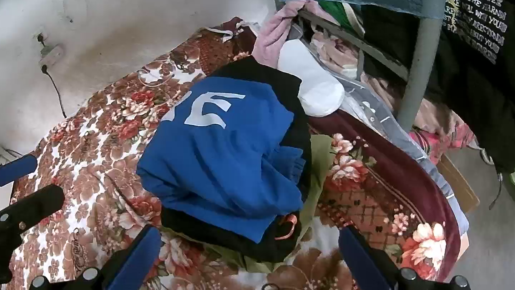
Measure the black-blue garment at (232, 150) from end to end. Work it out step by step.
Actual size ≈ 24.1 cm
Edges: (205, 222), (260, 82)
Size in the image = sqrt((260 - 205)^2 + (222 - 82)^2) = 150 px
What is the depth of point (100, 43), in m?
0.781
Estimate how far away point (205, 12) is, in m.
0.865
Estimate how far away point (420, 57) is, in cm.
30.7
